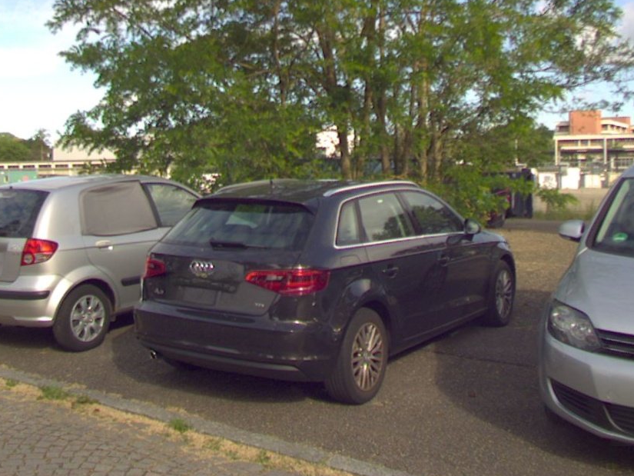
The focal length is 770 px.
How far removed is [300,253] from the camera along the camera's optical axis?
4916 millimetres

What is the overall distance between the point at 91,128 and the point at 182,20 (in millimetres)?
2188

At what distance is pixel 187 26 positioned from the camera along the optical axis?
10.9 meters

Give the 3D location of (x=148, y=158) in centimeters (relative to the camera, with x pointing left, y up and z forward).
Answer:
(254, 116, 1130)

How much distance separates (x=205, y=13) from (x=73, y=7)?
78.3 inches

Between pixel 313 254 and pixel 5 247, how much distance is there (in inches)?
120

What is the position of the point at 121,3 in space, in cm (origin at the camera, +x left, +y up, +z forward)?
(298, 346, 1122)

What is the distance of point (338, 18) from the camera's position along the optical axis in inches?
416

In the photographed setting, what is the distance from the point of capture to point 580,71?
15.3m

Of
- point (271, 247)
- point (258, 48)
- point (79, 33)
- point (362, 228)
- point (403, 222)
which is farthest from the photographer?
point (258, 48)

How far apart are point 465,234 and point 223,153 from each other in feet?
18.3

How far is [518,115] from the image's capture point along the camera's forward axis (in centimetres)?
1170

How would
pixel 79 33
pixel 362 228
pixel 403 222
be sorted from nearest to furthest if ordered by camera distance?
pixel 362 228 → pixel 403 222 → pixel 79 33

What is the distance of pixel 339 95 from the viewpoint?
13.0m

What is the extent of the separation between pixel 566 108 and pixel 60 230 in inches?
417

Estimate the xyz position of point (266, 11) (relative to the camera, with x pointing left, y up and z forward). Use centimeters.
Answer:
(82, 357, 1214)

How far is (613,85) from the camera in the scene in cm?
1454

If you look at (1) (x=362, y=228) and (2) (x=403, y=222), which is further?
(2) (x=403, y=222)

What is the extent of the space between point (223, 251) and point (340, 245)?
769 mm

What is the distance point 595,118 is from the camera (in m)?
14.2

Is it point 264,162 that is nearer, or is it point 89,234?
point 89,234

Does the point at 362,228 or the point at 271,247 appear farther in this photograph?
the point at 362,228

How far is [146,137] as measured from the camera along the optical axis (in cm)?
1151
